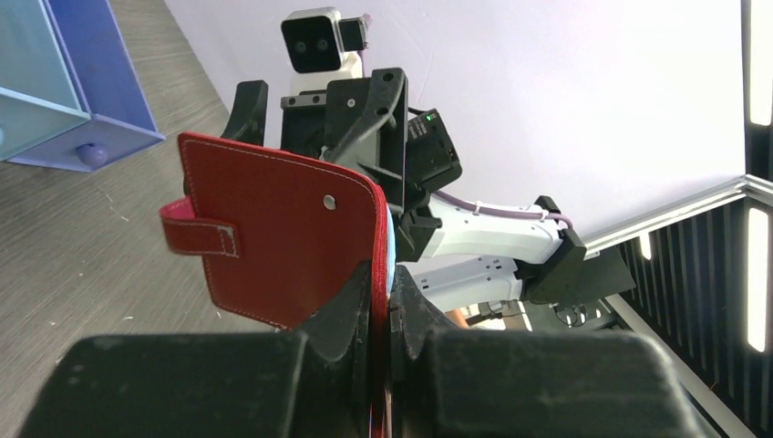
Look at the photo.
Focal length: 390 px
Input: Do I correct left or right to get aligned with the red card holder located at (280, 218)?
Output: left
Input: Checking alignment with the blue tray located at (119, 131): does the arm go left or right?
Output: left
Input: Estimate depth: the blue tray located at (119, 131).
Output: 29.9 cm
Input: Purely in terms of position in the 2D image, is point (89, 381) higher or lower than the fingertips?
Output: lower
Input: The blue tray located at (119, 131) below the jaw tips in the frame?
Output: no
